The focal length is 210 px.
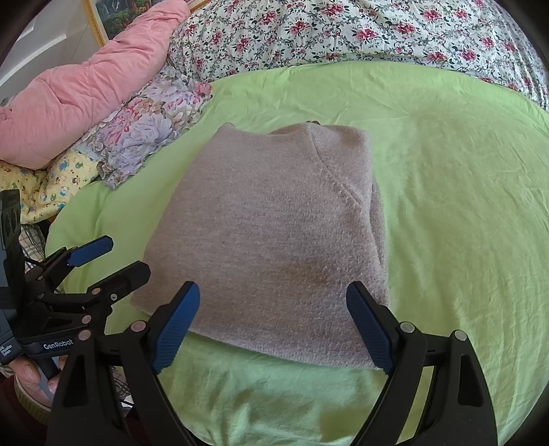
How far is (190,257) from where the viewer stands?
16.5cm

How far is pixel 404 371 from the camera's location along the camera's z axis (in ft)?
0.145

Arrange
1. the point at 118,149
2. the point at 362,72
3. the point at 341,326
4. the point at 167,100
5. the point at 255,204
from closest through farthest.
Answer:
the point at 341,326 → the point at 255,204 → the point at 362,72 → the point at 118,149 → the point at 167,100

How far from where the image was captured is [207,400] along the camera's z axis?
0.123 metres

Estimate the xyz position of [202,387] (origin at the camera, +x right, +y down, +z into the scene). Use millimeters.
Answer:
(-57, 136, 131)

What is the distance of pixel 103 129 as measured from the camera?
0.412 meters

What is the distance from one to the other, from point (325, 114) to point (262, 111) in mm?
162

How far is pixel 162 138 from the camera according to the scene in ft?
1.734

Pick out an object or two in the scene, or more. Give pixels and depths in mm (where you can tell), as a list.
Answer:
- folded grey-brown knit garment [270,236]: 154 mm
- light green sheet [456,213]
- rose-print cover [343,27]
- floral cloth [150,126]: 490 mm
- pink quilt [85,92]

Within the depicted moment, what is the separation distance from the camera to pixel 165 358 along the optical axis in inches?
2.38

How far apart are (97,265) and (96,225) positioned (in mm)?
130

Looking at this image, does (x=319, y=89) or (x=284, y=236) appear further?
(x=319, y=89)

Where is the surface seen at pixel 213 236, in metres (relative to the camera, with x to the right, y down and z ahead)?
(-0.047, 0.010, 0.167)

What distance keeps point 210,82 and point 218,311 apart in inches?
27.76

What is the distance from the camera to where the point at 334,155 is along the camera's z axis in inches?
7.35

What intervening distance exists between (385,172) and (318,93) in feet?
0.973

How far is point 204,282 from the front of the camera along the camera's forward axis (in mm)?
152

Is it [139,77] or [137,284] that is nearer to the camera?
[137,284]
